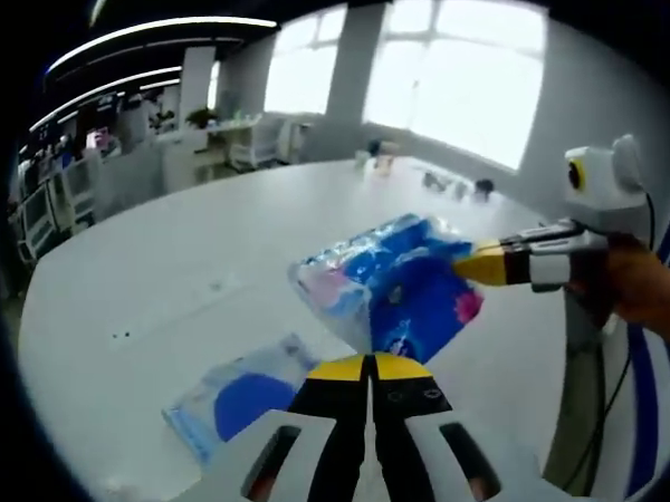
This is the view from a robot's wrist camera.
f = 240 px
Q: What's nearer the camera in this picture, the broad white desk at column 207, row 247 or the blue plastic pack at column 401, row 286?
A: The blue plastic pack.
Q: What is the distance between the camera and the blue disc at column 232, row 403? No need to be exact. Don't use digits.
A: Twenty-two centimetres.
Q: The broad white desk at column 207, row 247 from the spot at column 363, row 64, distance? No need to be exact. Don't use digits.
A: Two hundred seventy centimetres.
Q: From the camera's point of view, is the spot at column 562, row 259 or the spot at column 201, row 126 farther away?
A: The spot at column 201, row 126.
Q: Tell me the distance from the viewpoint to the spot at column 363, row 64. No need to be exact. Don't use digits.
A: Two hundred seven centimetres.
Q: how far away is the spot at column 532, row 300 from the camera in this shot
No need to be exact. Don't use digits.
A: Forty-three centimetres.
